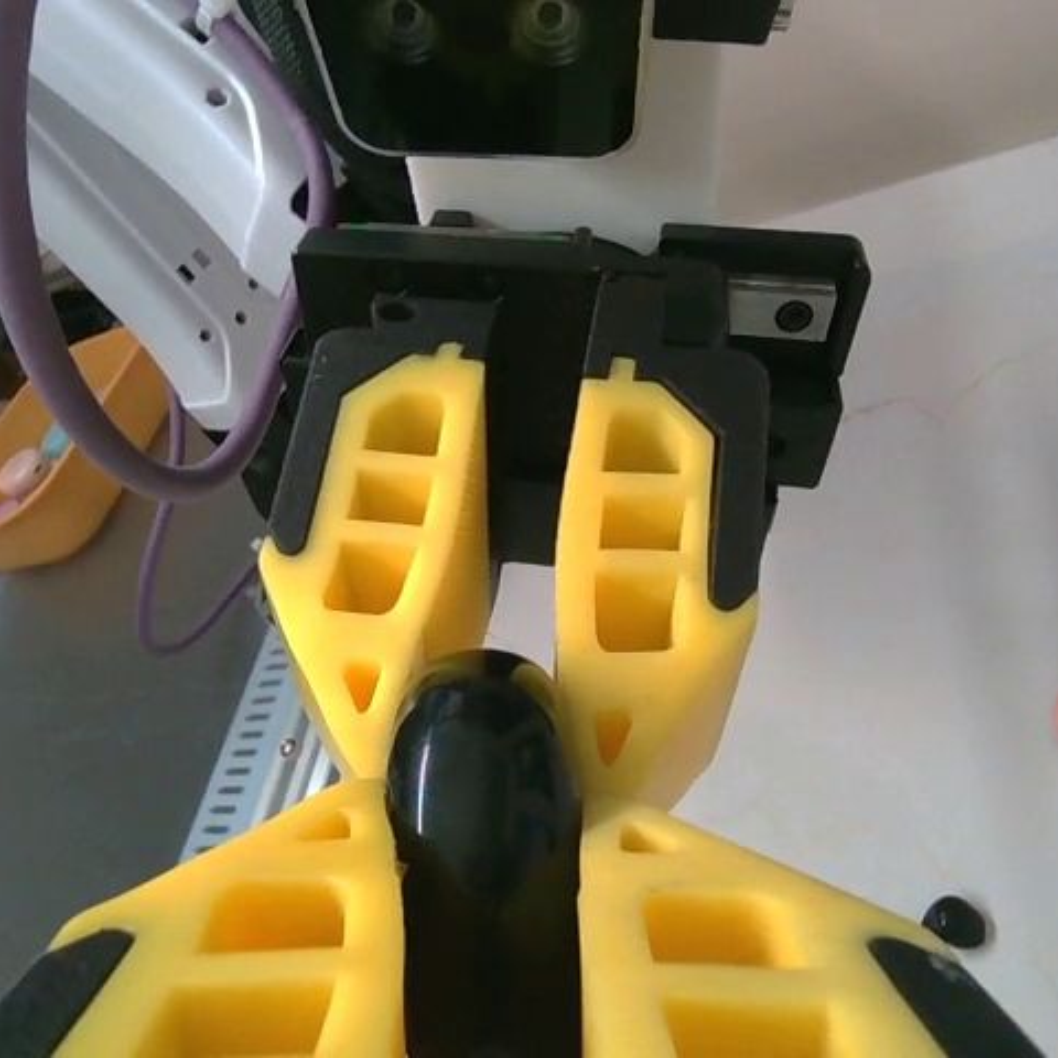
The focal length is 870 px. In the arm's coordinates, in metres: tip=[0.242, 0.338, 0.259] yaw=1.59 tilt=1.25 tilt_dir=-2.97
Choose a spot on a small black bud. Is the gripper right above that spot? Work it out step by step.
Small black bud: pixel (951, 918)
Going straight down, the gripper lands at: (499, 838)
Offset right in the picture ~ 0.051 m
Offset up in the picture ~ 0.059 m (as if seen from straight overhead; perspective puts the point's pixel below the landing spot)
Picture right, in the arm's axes = (cos(yaw), sin(yaw)) = (cos(1.59), sin(1.59)) = (-0.019, 1.000)
Picture up, in the arm's axes = (-sin(yaw), cos(yaw)) = (-1.000, -0.019)
Move = offset right * picture right + offset up * picture up = 0.051 * (-0.019, 1.000) + 0.059 * (-1.000, -0.019) = (-0.060, 0.050) m
New position = tip + move = (0.242, 0.338) + (-0.060, 0.050) = (0.182, 0.388) m
Distance to move = sqrt((-0.060)**2 + 0.050**2) = 0.078 m
Lined up (within 0.02 m)? 0.078 >= 0.02, so no
